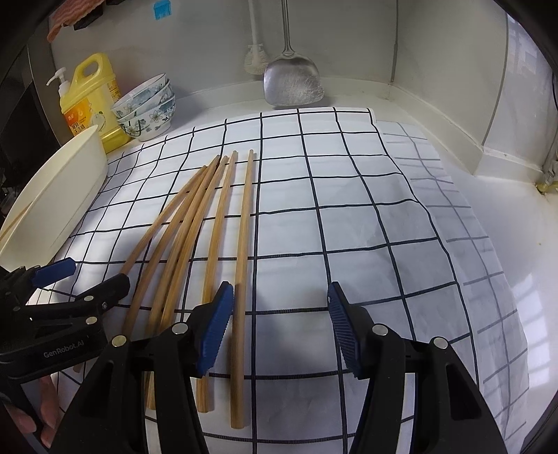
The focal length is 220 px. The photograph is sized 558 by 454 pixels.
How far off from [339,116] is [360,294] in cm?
21.9

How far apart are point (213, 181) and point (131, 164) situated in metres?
0.18

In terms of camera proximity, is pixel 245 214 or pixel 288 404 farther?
pixel 245 214

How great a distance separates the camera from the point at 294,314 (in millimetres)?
120

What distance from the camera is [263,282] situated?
0.439ft

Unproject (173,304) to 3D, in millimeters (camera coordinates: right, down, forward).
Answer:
(-70, 43, 125)

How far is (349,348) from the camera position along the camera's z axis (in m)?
0.07

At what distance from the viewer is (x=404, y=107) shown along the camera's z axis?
0.31 metres

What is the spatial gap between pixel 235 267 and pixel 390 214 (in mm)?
125

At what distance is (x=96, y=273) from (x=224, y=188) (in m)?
0.15

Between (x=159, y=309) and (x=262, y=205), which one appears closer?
(x=159, y=309)

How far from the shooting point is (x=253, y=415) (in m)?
0.09

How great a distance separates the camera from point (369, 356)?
0.211 ft

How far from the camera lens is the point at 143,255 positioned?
0.498ft

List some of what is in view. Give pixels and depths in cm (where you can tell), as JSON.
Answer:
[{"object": "wall", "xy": [522, 70]}, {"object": "checkered cloth", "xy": [348, 217], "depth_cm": 15.8}]

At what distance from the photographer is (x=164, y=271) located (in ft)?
0.46

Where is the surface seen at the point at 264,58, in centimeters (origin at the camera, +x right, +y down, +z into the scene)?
(-2.9, -32.0, 28.3)

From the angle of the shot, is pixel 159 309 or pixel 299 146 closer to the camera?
pixel 159 309
